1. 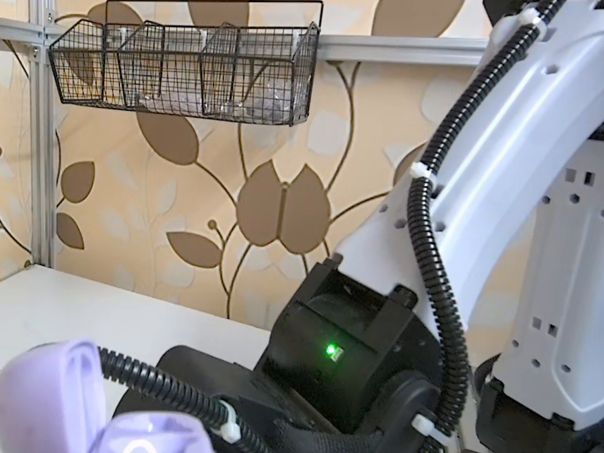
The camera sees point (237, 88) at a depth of 27.4 in.
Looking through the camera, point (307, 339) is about 10.5 in away.
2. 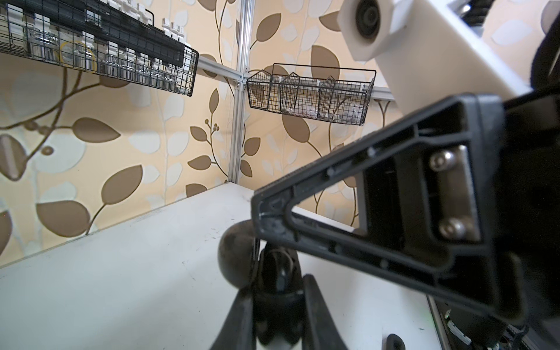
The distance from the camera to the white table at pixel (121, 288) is 13.2 in.
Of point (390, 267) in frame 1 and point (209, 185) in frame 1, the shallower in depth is point (390, 267) in frame 1.
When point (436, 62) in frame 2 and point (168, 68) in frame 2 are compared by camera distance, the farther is point (168, 68) in frame 2.
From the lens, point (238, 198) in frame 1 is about 31.6 in away.
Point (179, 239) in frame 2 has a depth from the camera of 18.5 in.
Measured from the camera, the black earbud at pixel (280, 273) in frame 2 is 3.2 in away.
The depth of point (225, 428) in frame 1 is 6.9 in.
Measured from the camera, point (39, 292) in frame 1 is 28.6 in away.
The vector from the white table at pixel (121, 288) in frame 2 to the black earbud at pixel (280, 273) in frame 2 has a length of 15.8 in.
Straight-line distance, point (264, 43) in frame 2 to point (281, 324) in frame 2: 33.6 in.
